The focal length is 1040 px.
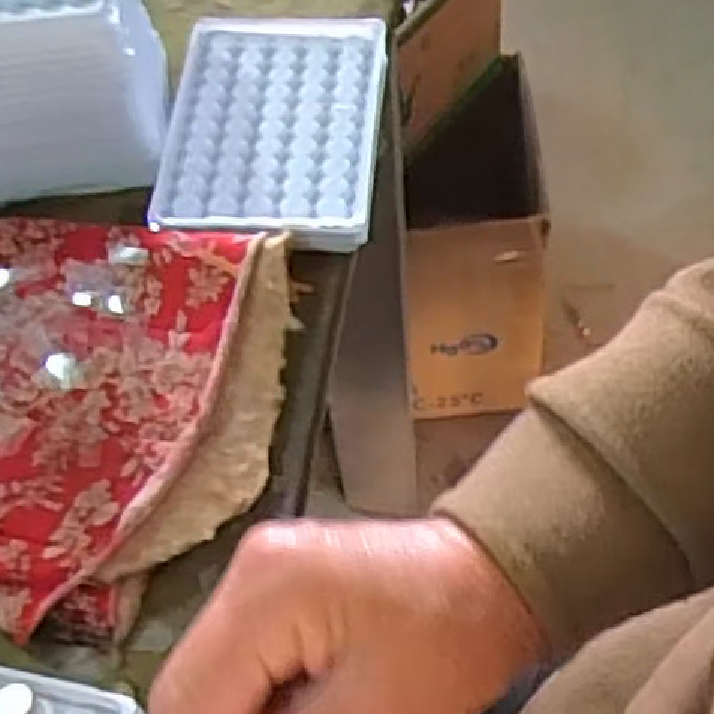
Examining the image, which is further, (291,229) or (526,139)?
(526,139)

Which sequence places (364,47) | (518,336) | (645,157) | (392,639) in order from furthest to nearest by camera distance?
(645,157) > (518,336) > (364,47) > (392,639)

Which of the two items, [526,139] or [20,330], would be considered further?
[526,139]

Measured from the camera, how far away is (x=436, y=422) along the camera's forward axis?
121.5cm

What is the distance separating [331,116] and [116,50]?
0.334ft

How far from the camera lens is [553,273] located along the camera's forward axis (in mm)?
1335

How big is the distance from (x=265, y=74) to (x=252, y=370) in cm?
16.3

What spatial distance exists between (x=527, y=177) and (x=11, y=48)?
0.915 meters

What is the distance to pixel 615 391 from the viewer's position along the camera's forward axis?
0.980 ft

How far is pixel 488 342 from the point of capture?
3.648 ft

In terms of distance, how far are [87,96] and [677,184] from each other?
44.57 inches

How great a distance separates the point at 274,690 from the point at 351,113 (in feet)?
0.960

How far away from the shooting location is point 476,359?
113.6cm

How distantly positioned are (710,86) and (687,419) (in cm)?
141.7

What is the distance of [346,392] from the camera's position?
1.002m

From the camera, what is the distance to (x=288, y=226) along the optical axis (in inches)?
17.43

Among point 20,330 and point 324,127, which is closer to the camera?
point 20,330

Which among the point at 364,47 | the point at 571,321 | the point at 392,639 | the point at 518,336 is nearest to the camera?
the point at 392,639

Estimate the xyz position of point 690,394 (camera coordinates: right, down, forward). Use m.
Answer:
(0.094, 0.011, 0.289)

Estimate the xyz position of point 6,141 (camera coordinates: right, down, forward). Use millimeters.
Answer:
(-148, -91, 457)

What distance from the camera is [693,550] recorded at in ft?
0.979

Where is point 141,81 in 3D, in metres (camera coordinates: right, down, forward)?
(-0.090, -0.116, 0.453)

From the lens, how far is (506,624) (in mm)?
275
